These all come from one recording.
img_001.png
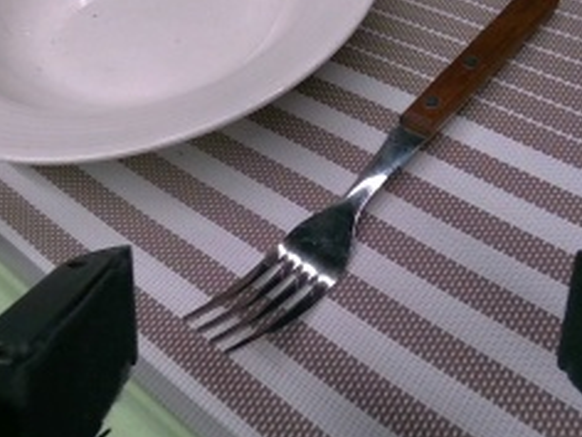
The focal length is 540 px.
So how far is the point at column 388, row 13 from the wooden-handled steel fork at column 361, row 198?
about 10.6 cm
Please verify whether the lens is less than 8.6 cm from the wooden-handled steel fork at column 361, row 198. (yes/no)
no
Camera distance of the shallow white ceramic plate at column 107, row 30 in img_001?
about 24.9 cm
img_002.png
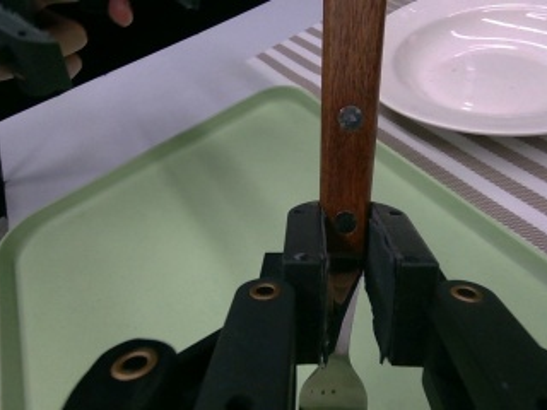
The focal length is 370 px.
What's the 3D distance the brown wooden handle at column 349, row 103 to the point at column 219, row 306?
about 17.3 cm
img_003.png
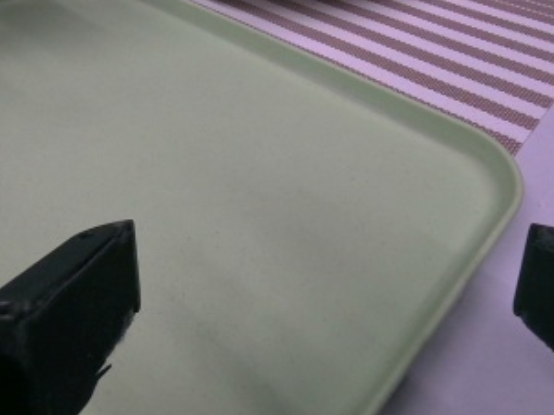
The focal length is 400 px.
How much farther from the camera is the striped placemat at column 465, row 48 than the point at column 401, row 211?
about 7.8 cm
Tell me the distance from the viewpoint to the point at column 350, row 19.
about 26.9 cm
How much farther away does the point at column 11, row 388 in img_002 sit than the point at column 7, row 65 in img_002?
about 4.8 cm
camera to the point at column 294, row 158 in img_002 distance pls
about 28.8 cm
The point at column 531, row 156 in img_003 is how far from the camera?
about 18.2 cm
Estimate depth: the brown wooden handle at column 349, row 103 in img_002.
about 7.6 cm
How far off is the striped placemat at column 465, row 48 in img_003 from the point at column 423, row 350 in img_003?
about 19.4 cm
